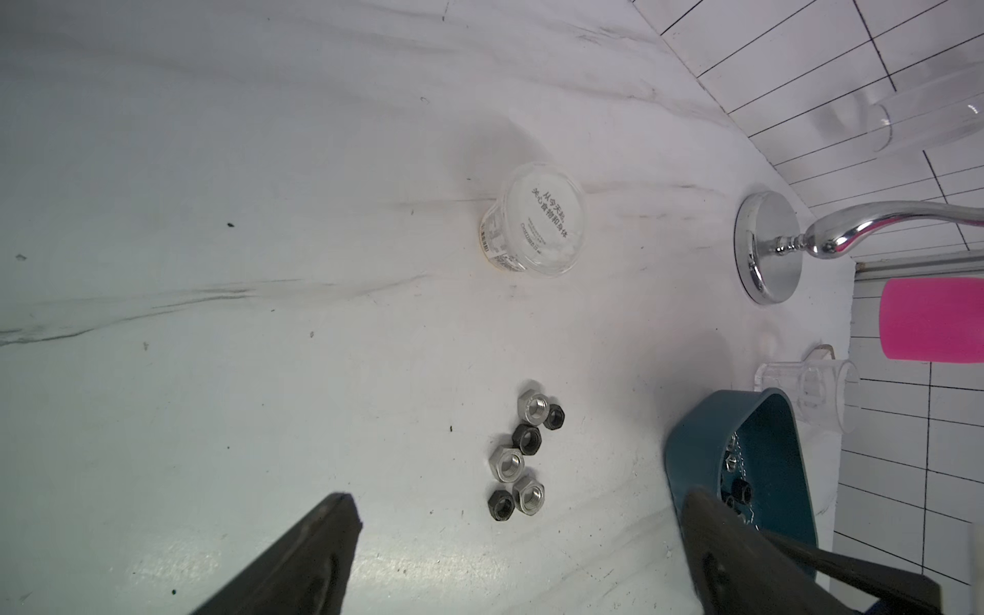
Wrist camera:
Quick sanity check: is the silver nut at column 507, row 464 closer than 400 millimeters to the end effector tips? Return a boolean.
True
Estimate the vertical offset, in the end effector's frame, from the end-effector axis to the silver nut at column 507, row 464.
137 millimeters down
